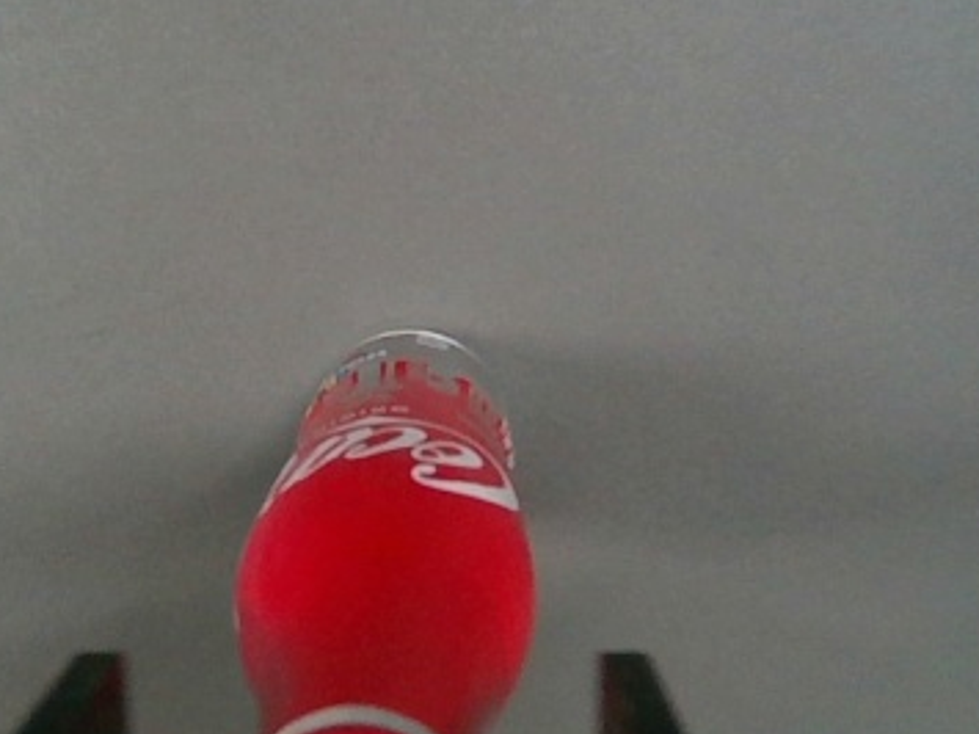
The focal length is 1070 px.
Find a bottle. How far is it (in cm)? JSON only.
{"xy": [387, 589], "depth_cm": 15.6}
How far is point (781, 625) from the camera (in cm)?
30.0
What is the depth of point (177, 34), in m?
0.273
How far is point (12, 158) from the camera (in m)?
0.279
